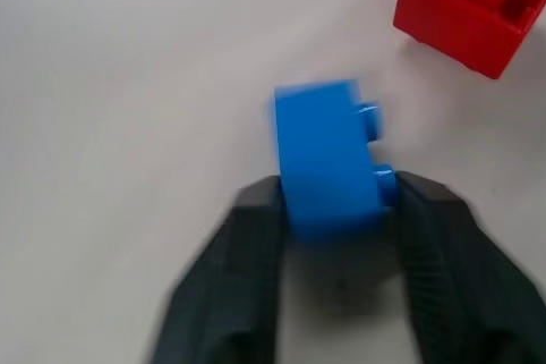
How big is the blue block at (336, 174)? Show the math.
Physical size: about 3.4 cm
Edges: (320, 83), (347, 232)
Size in the image = sqrt((347 - 320)^2 + (232 - 83)^2) = 151 px
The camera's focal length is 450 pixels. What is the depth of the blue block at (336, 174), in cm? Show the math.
Distance = focal length * physical size / size in the image = 450 * 3.4 / 151 = 10.1 cm
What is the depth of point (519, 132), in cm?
11.6
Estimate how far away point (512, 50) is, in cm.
10.8
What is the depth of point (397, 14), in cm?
12.4
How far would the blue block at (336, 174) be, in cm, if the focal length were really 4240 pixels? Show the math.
Distance = focal length * physical size / size in the image = 4240 * 3.4 / 151 = 95.5 cm
